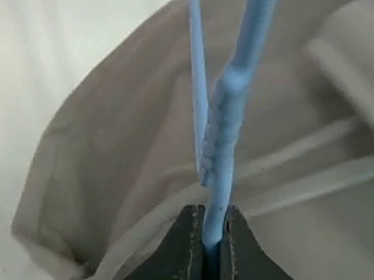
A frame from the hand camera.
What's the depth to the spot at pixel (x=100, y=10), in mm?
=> The camera is 587 millimetres from the spot at pixel (x=100, y=10).
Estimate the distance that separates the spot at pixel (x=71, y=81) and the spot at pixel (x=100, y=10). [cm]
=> It's about 9.3 centimetres.
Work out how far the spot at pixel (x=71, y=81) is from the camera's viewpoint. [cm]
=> 54.0 centimetres, roughly.
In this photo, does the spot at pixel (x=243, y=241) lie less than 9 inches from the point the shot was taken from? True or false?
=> true
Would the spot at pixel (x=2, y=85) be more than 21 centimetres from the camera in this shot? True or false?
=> true
